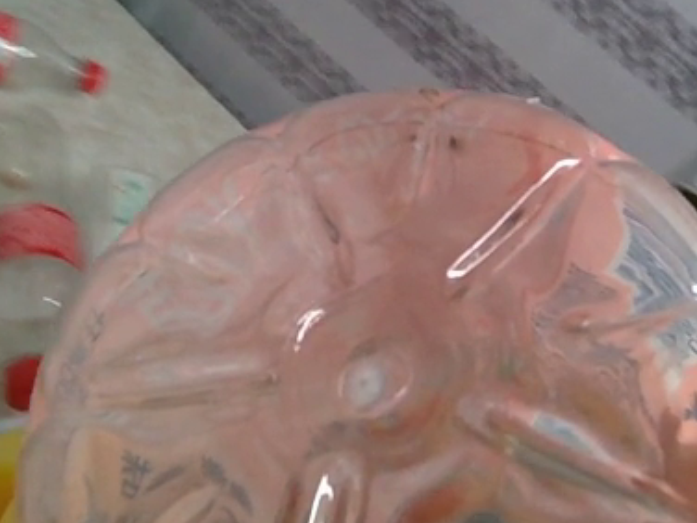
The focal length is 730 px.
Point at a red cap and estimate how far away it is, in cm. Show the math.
Position in the image: (21, 369)
Opposite edges: (22, 357), (22, 410)
Span in the image = 410 - 357 = 53 px
Physical span: about 2.9 cm
Depth = focal length * physical span / span in the image = 730 * 2.9 / 53 = 39.9 cm
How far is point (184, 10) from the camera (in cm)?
92.0
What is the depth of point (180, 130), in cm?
75.0
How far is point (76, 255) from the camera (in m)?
0.47
